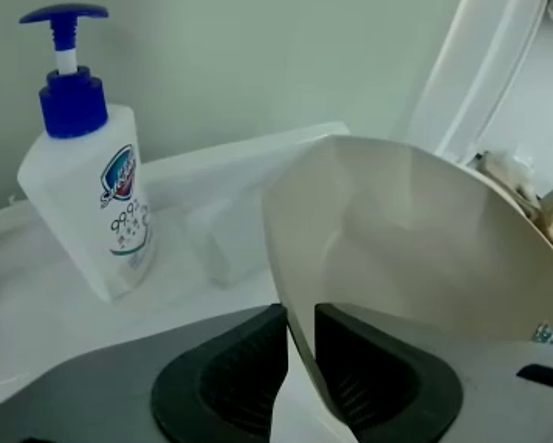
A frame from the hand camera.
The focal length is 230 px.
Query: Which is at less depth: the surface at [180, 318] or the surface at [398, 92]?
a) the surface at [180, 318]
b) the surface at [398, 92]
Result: a
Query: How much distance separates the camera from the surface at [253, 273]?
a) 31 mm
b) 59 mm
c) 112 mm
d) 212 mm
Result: d
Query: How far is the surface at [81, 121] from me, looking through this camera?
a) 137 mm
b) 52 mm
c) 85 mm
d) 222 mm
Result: c
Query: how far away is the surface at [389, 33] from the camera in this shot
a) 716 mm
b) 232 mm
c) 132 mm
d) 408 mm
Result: d
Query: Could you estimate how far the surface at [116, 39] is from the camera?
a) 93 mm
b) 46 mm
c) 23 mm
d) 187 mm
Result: d
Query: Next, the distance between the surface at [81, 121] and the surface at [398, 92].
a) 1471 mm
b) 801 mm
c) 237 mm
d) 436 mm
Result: b
